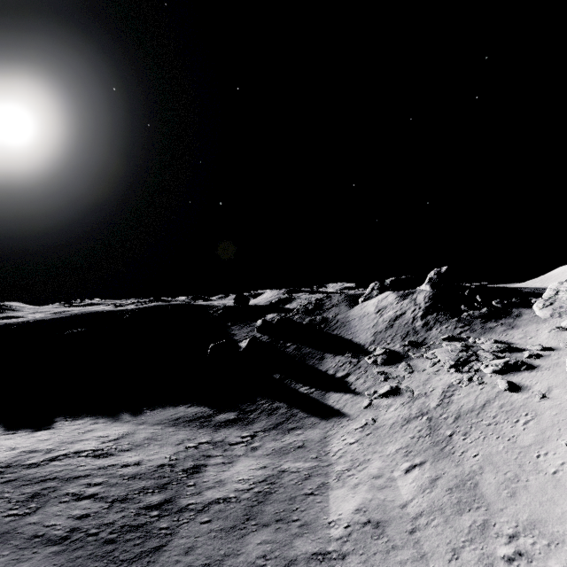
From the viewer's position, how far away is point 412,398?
2156 cm

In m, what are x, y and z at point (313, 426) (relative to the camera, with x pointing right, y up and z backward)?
(2.28, -10.99, -21.78)

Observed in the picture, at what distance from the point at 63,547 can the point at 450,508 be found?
16235 millimetres

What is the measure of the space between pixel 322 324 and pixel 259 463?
940 inches

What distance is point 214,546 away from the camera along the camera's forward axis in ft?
38.2

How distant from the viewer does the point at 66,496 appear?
1431 cm

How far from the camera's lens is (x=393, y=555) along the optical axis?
1104cm

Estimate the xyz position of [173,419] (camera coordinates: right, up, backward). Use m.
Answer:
(-9.34, -11.52, -24.02)

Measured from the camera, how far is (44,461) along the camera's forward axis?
57.4 ft

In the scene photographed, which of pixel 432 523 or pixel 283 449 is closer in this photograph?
pixel 432 523

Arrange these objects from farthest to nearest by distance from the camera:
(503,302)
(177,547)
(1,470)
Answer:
(503,302) → (1,470) → (177,547)

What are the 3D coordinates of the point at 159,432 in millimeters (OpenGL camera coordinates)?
(-9454, -11420, -21688)

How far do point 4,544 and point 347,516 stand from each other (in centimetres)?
1434

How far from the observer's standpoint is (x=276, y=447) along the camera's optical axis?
19.4 metres

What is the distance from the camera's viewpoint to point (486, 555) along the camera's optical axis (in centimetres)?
1032

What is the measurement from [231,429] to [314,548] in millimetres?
11969

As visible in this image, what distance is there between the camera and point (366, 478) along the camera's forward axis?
15.5 meters

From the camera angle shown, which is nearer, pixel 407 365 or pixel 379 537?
pixel 379 537

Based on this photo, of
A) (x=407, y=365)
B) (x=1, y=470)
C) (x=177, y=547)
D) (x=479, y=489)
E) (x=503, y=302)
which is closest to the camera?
(x=177, y=547)

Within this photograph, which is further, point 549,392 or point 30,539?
point 549,392

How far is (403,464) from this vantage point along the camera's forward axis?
16.0 meters

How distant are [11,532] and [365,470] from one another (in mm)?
16770

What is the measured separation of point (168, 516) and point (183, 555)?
95.3 inches
